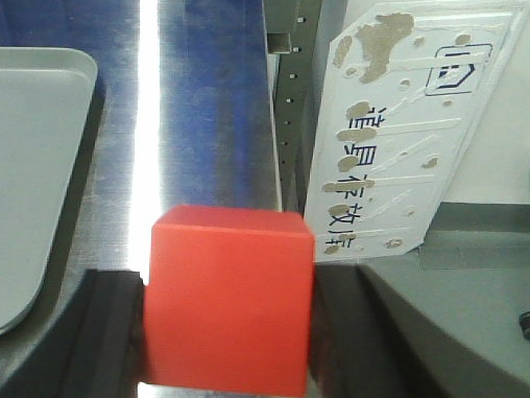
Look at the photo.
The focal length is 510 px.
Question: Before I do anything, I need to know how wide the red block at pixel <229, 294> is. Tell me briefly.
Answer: To grasp the red block at pixel <229, 294>, the gripper must open about 3.3 cm.

